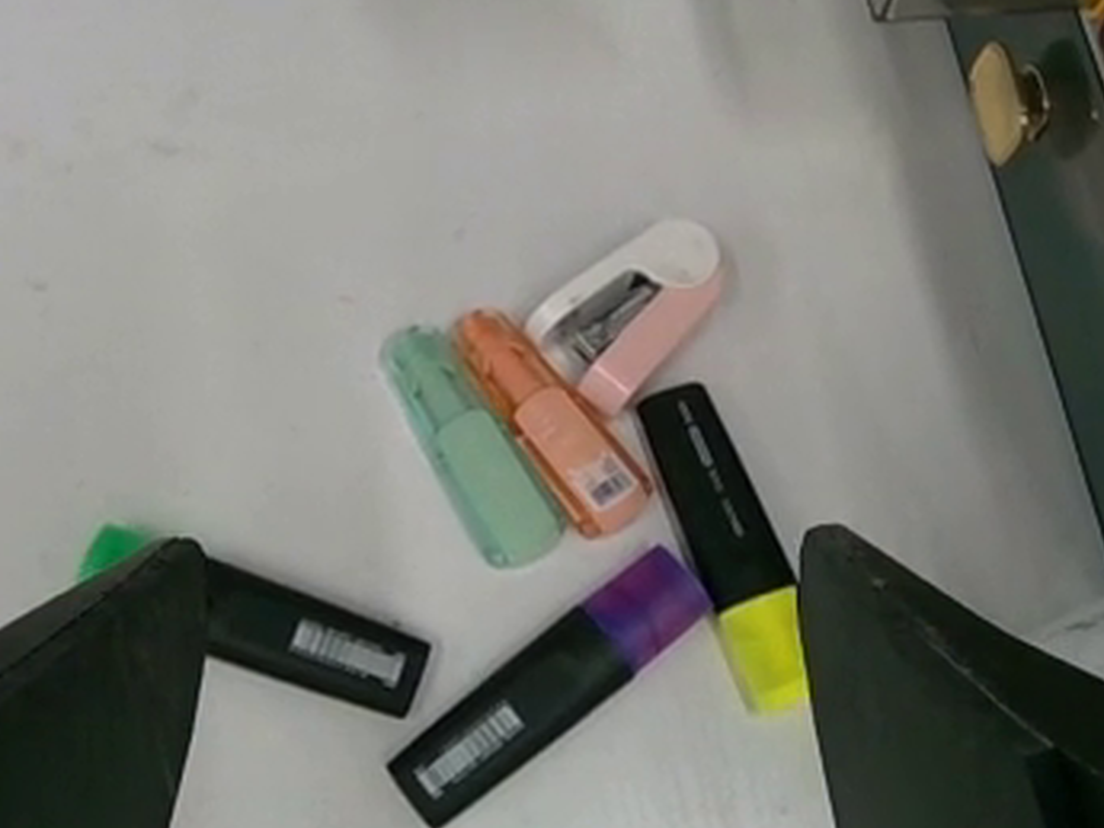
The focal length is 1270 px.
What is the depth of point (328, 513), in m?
0.392
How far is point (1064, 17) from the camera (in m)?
0.393
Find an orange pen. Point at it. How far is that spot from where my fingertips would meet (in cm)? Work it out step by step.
Where the fingertips would meet: pixel (502, 562), depth: about 14.9 cm
Orange pen: pixel (593, 477), depth: about 38.8 cm
Ahead = object depth - fingertip depth = 38.8 - 14.9 = 23.9 cm
Right of the fingertips: about 1.9 cm
Down from the fingertips: about 0.5 cm
Straight-line distance = sqrt(ahead^2 + right^2 + down^2) = sqrt(23.9^2 + 1.9^2 + 0.5^2) = 24.0 cm
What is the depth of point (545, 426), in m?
0.394
